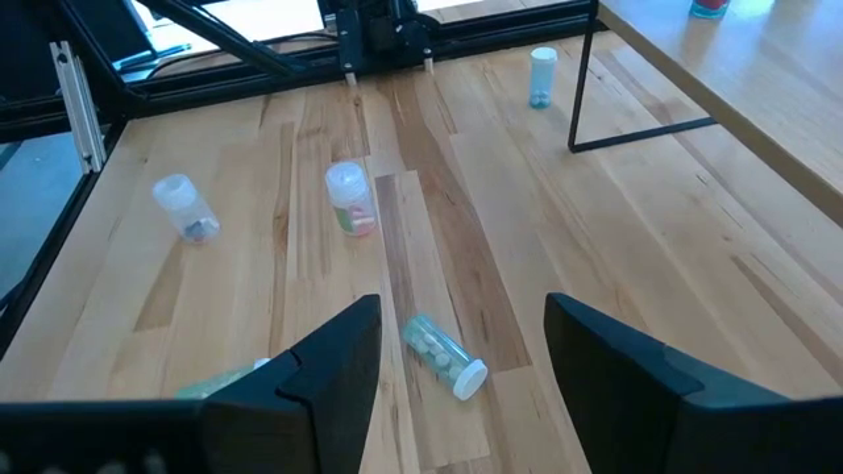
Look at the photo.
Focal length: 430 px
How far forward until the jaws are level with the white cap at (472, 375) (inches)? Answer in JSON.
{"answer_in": 5.0}

